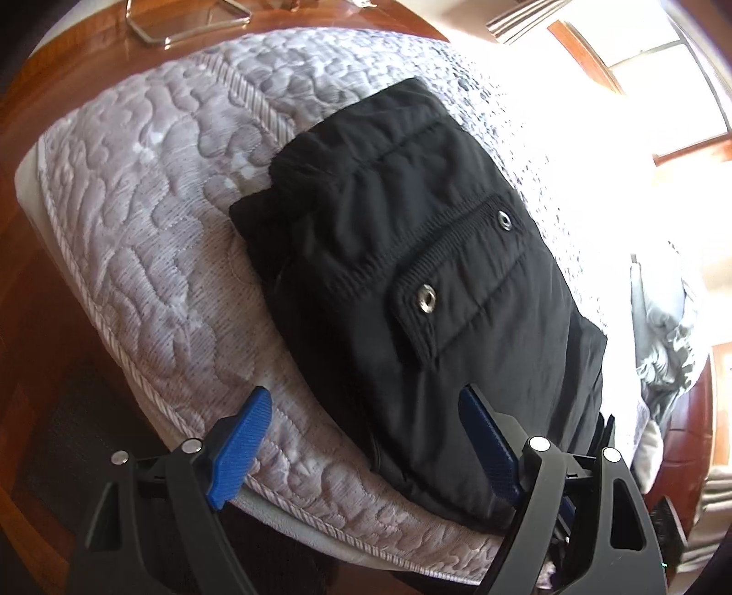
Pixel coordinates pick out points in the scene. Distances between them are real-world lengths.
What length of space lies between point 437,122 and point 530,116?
2.182ft

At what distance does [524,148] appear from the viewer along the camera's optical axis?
37.2cm

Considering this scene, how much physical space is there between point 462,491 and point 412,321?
115 millimetres

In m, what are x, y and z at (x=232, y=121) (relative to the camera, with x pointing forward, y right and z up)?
(0.131, -0.082, 0.117)

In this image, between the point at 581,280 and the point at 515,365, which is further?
the point at 581,280

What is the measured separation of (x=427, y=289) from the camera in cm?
12.4

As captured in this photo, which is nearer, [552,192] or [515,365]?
[515,365]

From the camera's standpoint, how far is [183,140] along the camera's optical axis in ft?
0.379

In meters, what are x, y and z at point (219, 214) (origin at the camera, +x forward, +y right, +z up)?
(0.126, -0.075, 0.050)

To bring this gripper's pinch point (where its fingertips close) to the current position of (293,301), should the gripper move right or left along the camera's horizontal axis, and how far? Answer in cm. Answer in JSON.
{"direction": "left", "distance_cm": 3.1}

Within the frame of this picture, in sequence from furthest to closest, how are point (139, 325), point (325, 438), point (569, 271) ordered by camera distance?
1. point (569, 271)
2. point (325, 438)
3. point (139, 325)

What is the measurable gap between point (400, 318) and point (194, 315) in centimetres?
9.4

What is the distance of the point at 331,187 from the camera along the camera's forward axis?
0.113 meters

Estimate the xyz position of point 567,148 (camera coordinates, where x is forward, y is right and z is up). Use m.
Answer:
(0.728, 0.774, 0.622)

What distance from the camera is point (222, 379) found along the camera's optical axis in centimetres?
11.8

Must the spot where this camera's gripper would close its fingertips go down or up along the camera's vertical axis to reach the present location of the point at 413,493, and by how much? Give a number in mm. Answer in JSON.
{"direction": "down", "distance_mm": 72}

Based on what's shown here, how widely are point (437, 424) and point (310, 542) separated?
0.348ft

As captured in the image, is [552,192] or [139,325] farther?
[552,192]

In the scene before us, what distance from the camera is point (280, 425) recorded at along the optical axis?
0.128 meters

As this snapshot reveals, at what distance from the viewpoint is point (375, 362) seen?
11.7 cm

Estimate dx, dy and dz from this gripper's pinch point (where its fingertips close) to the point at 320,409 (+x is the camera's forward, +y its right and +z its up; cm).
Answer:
(0.8, -2.3, -1.6)

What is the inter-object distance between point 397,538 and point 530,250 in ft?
0.722

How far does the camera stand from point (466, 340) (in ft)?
0.442

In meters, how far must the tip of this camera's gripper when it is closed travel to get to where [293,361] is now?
0.037

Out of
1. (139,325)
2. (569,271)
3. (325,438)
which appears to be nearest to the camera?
(139,325)

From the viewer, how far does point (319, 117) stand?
0.160 m

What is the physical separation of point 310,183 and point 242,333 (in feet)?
0.249
